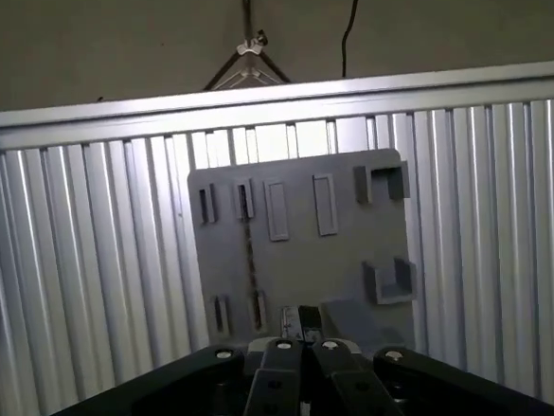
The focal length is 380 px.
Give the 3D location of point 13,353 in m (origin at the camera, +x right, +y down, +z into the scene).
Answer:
(-0.263, 0.146, 0.360)

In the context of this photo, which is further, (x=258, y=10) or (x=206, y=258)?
(x=258, y=10)

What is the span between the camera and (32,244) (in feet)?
1.166

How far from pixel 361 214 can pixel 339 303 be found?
0.291 feet

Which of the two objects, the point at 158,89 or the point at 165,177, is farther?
the point at 158,89

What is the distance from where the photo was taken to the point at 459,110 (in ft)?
1.230

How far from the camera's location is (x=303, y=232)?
1.190 feet

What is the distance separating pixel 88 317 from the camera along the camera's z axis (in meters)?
0.363

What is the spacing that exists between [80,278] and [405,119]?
1.169 feet

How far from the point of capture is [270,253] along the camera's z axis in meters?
0.362

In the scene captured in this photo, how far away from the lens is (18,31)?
105.4cm

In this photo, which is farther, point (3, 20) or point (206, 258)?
point (3, 20)

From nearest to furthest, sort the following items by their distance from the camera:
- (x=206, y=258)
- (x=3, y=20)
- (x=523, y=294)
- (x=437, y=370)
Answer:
(x=437, y=370) → (x=206, y=258) → (x=523, y=294) → (x=3, y=20)

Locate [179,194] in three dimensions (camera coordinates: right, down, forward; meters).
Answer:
(-0.095, -0.013, 0.363)

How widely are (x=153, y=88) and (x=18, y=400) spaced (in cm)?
89.6

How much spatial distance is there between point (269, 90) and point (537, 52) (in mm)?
1176

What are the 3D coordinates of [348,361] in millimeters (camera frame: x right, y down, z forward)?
(20, 44, 105)

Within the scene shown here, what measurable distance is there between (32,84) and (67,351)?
38.95 inches

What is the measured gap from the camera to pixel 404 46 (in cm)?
112.4

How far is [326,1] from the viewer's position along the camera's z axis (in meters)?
1.106

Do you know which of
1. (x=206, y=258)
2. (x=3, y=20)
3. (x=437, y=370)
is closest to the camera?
(x=437, y=370)

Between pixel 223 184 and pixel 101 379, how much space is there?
0.763ft

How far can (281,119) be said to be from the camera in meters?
0.364
